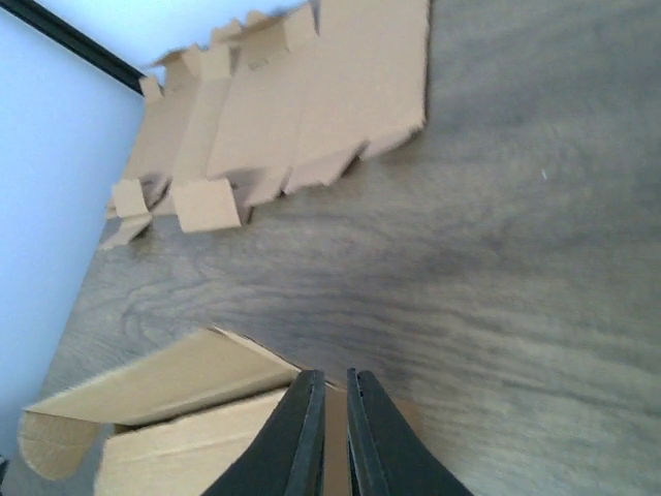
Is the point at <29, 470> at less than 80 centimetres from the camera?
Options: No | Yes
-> Yes
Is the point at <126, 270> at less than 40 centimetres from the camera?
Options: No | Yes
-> No
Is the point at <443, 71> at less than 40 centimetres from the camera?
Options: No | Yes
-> Yes
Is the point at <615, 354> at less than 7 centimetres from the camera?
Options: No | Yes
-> No
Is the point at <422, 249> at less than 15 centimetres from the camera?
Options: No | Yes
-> No
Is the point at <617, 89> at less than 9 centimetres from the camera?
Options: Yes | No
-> No
